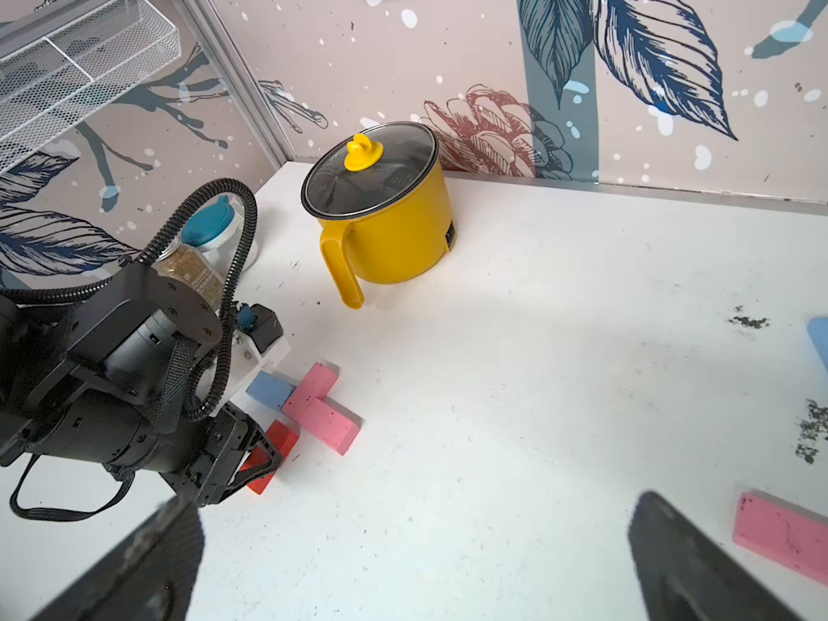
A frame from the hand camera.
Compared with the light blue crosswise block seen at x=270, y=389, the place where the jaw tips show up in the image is lower.
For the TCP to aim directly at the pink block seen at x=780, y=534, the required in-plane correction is 0.23 m right and 0.17 m down.
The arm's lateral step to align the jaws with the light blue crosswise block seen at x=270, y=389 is 0.16 m left.
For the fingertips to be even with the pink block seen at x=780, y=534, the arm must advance 0.11 m.
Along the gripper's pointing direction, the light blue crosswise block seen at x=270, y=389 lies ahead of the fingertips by 0.31 m.
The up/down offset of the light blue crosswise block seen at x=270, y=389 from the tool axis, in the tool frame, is 0.24 m down.
